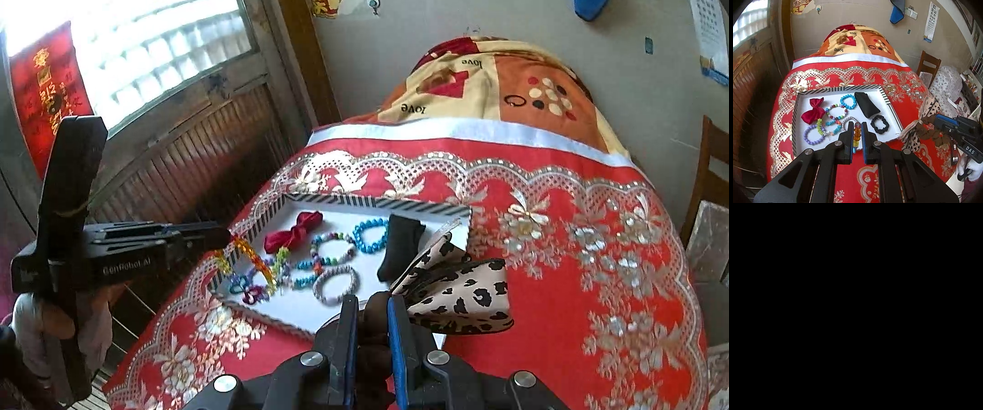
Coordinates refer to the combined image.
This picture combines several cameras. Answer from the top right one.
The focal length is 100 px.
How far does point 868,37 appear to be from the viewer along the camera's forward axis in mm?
580

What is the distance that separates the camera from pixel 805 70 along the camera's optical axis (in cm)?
39.1

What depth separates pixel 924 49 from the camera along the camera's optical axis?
2.626ft

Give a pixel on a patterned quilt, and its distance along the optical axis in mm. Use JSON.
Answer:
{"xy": [858, 42], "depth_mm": 503}

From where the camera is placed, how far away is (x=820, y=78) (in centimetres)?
39.4

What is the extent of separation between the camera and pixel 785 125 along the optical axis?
0.840 ft

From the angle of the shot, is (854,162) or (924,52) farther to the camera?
(924,52)

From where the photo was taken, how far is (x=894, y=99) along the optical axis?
0.40m

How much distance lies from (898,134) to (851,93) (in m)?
0.23

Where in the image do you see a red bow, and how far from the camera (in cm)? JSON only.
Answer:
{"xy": [814, 111], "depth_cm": 28.3}

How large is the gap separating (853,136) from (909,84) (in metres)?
0.53

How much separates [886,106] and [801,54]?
77.0 centimetres

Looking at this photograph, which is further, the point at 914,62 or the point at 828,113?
the point at 914,62

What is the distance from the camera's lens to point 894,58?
561mm

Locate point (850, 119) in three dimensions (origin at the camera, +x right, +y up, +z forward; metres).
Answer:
(-0.020, -0.056, 0.310)

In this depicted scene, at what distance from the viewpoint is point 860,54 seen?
1.538 ft

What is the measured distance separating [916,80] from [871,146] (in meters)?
0.60

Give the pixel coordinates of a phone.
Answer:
[954,152]

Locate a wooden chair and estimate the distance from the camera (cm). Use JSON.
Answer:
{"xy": [928, 67], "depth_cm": 84.8}

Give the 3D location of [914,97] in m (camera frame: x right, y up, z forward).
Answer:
(0.302, 0.025, 0.436)

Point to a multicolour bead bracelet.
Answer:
(836, 111)

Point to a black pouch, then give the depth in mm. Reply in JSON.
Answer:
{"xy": [867, 104], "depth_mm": 322}
